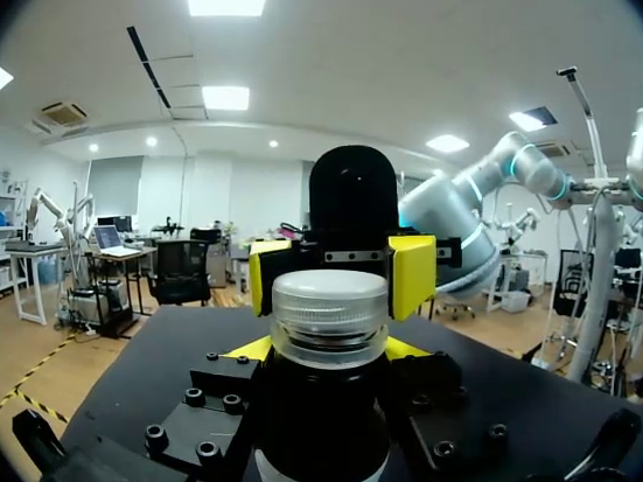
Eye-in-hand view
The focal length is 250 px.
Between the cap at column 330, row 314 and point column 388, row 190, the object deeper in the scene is point column 388, row 190.
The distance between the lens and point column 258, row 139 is 2.81 meters.
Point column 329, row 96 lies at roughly 2.03 meters from the camera.
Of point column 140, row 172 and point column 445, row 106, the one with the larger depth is point column 140, row 172.
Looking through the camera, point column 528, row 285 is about 3.11 meters away.
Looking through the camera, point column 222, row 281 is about 3.04 meters away.
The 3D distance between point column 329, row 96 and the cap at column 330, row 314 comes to 2.39 meters.
